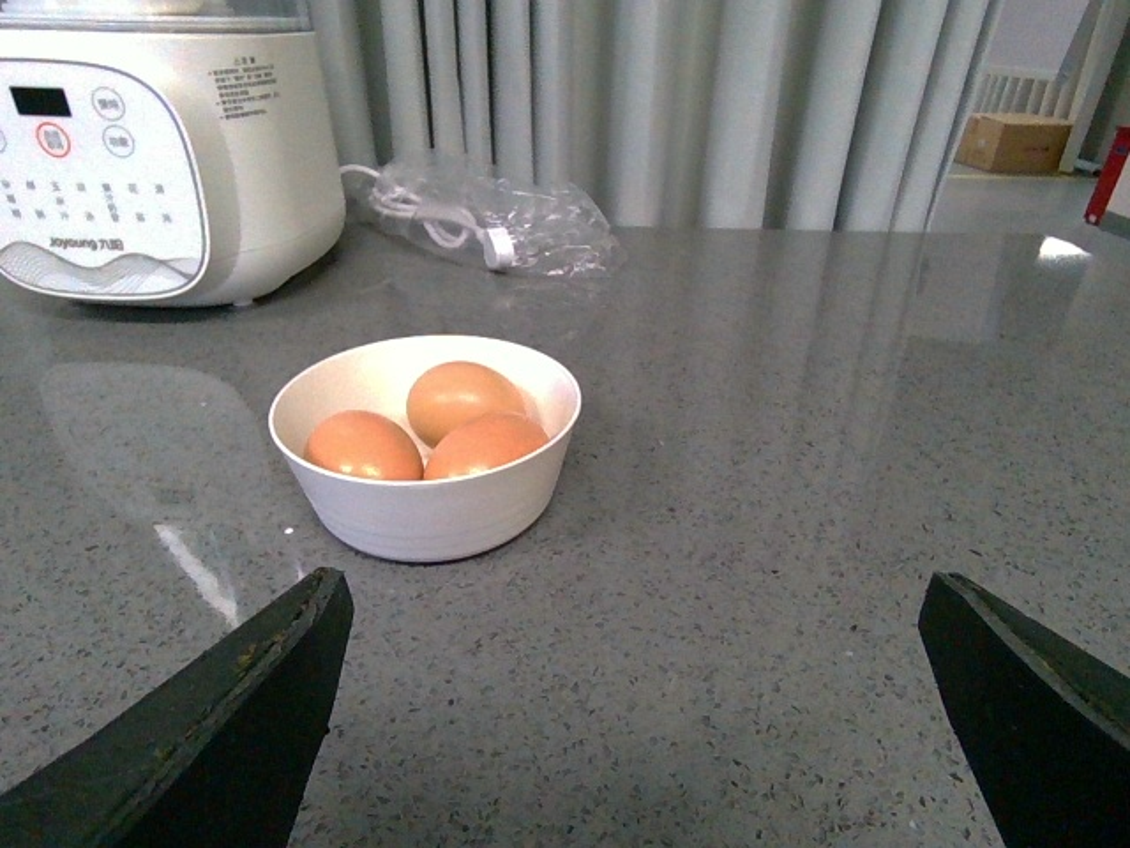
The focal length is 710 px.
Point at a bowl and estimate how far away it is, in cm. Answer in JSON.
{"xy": [461, 516], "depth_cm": 23.9}
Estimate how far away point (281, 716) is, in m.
0.08
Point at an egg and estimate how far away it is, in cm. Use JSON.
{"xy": [359, 442], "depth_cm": 25.3}
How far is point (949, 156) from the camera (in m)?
0.66
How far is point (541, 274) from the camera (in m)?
0.54
